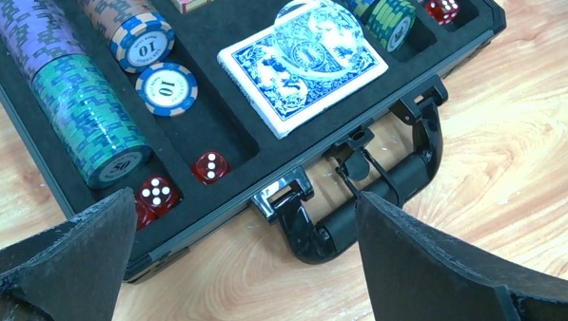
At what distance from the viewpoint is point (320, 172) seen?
11.65 inches

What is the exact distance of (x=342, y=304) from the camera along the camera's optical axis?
0.878 ft

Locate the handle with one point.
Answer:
(385, 191)

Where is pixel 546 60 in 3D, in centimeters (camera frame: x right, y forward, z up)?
(23.3, 38.3, 9.0)

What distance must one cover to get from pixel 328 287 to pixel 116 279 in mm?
172

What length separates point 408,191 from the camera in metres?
0.29

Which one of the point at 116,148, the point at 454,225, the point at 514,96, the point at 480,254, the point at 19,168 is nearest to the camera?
the point at 480,254

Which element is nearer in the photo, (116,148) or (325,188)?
(116,148)

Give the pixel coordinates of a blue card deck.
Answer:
(303,63)

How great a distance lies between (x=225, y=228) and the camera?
0.27 meters

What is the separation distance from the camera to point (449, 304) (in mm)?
86

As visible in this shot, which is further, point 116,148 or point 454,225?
point 454,225

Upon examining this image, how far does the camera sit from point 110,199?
0.12 metres

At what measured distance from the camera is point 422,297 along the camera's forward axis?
99 mm

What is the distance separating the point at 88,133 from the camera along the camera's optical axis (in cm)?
20.5

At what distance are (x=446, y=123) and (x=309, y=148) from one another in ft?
0.48

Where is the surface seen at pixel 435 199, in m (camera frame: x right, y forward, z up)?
(0.109, 0.309, -0.029)

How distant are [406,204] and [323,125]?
9.8cm

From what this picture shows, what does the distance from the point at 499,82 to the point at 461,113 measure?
0.05 m
